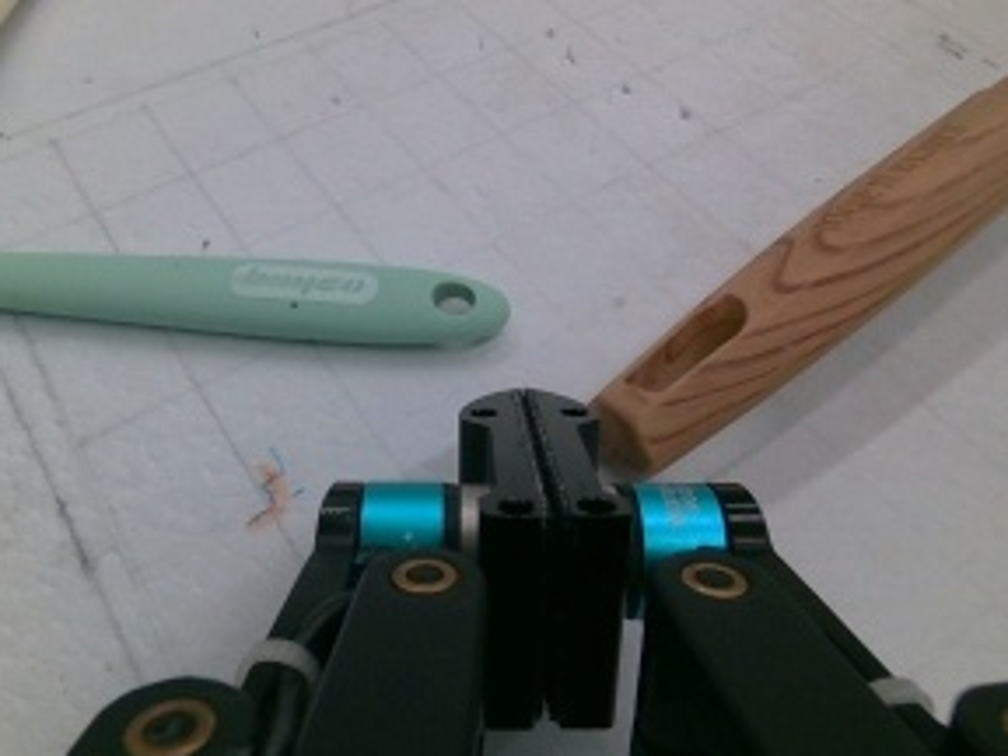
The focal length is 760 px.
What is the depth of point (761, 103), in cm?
16.5
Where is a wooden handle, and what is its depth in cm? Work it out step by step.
Pixel: (862, 239)
Edge pixels: (816, 208), (888, 298)
Span in the image = √((888 − 816)² + (298 − 208)²) = 115 px
Physical span ≈ 1.8 cm
Depth = focal length × physical span ÷ span in the image = 760 × 1.8 ÷ 115 = 11.9 cm
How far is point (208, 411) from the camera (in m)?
0.121
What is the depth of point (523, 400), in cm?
9.8
